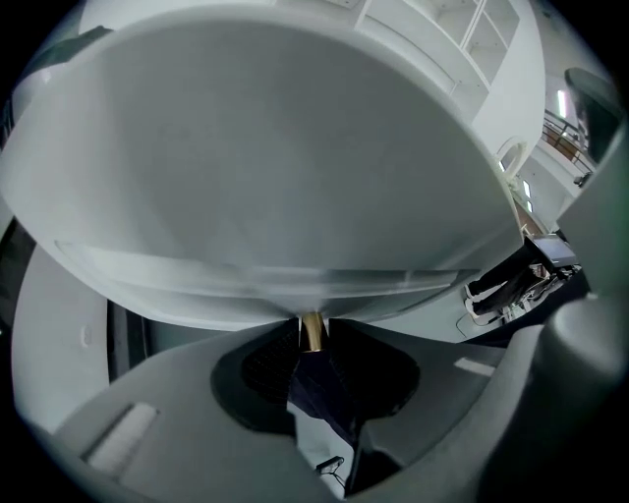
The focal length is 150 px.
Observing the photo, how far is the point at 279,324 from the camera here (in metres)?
0.079

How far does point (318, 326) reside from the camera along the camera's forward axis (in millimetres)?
95

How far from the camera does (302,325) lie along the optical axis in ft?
0.313

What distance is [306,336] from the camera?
93mm

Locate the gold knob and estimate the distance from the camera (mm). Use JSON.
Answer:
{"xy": [312, 331], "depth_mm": 93}

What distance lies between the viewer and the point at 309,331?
0.307 feet

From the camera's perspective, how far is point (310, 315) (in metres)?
0.098

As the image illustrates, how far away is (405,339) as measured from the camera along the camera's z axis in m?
0.053
